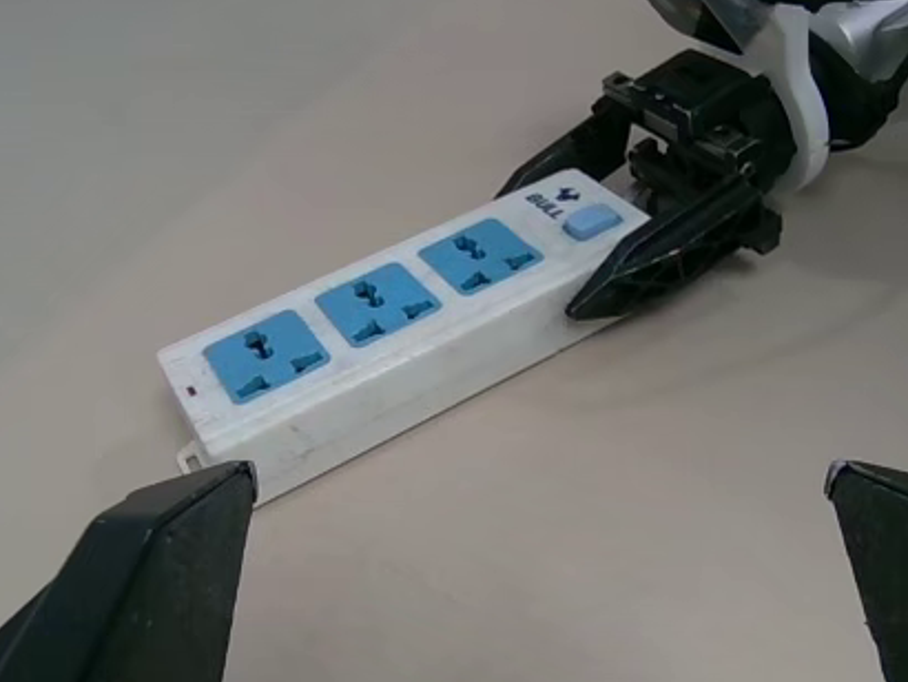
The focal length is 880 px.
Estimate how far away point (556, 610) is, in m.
0.253
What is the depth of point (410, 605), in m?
0.259
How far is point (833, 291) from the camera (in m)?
0.329
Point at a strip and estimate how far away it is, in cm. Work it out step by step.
Pixel: (379, 335)
Edge pixels: (195, 434), (645, 215)
Apparent size = √((645 - 195)² + (434 - 215)²) = 500 px
True size ≈ 17.6 cm
Distance from the camera = focal length · true size / apparent size = 880 · 17.6 / 500 = 31.0 cm
